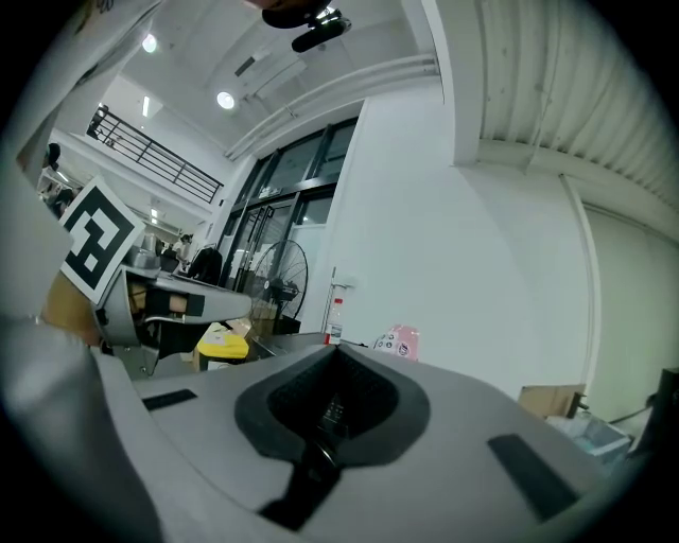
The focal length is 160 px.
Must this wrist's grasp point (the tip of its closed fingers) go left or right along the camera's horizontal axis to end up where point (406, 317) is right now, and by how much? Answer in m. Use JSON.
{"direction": "right", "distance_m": 0.449}

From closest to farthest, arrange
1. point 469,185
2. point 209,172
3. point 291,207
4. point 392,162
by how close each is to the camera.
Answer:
point 469,185, point 392,162, point 291,207, point 209,172

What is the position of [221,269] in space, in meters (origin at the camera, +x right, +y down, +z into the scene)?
(-2.484, 0.037, 2.900)

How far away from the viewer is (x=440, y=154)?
3.799 ft

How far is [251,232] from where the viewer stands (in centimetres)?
269.4

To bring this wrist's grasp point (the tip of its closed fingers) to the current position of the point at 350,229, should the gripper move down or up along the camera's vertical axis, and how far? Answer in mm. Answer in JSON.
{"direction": "up", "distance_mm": 392}

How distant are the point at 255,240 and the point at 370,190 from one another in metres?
2.13

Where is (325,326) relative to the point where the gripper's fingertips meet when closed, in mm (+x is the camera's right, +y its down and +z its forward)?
(-110, 398, 1093)

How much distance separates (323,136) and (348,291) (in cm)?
319.3

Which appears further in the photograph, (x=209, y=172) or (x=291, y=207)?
(x=209, y=172)

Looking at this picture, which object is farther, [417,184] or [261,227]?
[261,227]

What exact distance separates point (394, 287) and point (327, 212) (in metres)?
1.48

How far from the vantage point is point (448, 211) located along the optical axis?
3.390 ft

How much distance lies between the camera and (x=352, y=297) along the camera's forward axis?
1.21 m

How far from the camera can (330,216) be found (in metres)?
1.51

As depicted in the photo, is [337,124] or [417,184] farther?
[337,124]

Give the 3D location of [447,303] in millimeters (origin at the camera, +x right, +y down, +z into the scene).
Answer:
(682, 228, 901)

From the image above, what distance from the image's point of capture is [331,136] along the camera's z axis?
2739 mm

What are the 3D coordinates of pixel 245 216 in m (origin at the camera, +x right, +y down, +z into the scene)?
(-2.087, -1.131, 3.151)

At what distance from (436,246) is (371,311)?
0.65m

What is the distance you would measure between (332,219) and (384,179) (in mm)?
618

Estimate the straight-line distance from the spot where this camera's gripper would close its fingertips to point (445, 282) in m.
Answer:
1.08

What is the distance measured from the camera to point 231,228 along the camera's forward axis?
11.583ft

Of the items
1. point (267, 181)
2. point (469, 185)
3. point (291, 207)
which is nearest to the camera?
point (469, 185)

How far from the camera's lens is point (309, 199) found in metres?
2.38

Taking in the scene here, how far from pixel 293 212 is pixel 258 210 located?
125.9cm

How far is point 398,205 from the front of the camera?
1233 millimetres
